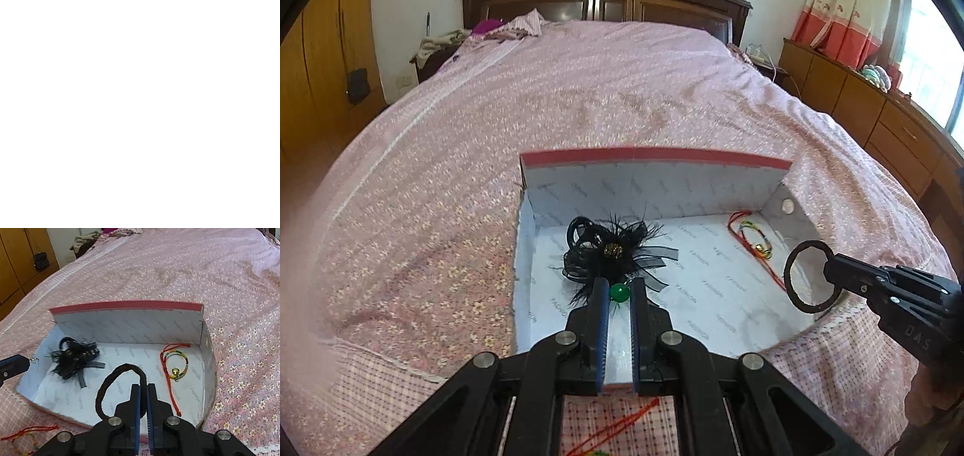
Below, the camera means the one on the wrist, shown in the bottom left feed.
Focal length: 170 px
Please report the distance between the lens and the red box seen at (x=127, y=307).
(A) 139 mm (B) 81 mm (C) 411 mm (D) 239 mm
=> (D) 239 mm
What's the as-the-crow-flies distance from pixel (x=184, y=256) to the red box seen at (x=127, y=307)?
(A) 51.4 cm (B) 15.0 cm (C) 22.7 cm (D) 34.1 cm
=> (A) 51.4 cm
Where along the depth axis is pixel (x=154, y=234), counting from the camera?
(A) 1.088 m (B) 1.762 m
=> (A) 1.088 m
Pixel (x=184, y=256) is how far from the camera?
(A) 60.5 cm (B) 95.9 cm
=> (A) 60.5 cm
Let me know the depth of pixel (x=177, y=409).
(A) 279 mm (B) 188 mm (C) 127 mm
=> (B) 188 mm
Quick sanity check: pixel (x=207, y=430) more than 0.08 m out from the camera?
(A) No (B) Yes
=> (B) Yes
